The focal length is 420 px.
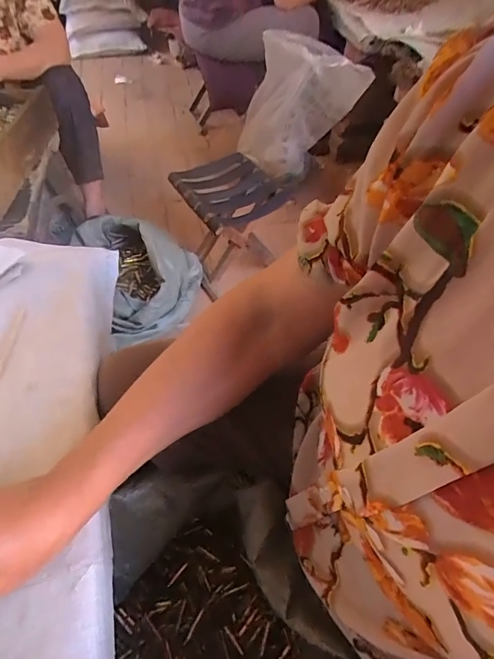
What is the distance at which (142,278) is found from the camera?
1196 mm

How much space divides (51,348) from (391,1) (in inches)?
73.92

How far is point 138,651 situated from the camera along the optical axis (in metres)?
0.53

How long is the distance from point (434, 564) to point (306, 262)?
20.0 centimetres

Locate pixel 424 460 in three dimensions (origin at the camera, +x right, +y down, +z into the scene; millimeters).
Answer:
(89, 65, 208)

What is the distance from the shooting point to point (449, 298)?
209mm

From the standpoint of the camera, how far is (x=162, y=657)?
0.53 metres

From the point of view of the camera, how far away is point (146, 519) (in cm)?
49.6

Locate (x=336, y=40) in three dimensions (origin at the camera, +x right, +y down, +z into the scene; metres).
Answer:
(0.361, -1.168, 1.687)

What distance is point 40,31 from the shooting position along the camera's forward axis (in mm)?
1125

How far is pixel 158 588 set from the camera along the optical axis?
0.58 metres

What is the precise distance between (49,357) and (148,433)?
200 mm

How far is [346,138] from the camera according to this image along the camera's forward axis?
5.479 feet

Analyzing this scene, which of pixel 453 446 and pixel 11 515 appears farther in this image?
pixel 11 515

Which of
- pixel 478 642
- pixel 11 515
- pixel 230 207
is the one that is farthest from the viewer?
pixel 230 207

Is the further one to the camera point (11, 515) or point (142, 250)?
point (142, 250)

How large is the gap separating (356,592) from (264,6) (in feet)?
6.29

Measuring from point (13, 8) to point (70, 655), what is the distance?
4.771 feet

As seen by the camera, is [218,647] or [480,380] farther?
[218,647]

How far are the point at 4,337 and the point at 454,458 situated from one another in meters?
0.48

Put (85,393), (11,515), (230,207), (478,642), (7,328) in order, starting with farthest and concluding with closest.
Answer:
(230,207), (7,328), (85,393), (11,515), (478,642)

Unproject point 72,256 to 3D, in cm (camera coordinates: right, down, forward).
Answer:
(-24.2, -10.2, 57.8)

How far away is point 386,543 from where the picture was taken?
0.755 ft
